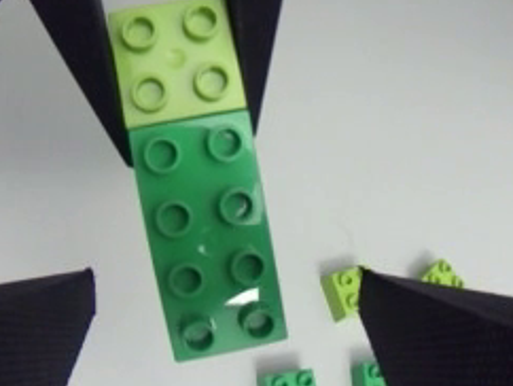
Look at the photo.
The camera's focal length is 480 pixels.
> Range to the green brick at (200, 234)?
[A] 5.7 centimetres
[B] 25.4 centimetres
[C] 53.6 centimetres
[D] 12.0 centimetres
D
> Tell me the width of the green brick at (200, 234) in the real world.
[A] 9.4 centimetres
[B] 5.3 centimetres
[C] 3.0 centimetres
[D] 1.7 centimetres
C
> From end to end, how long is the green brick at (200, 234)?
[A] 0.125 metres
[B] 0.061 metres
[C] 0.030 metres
B
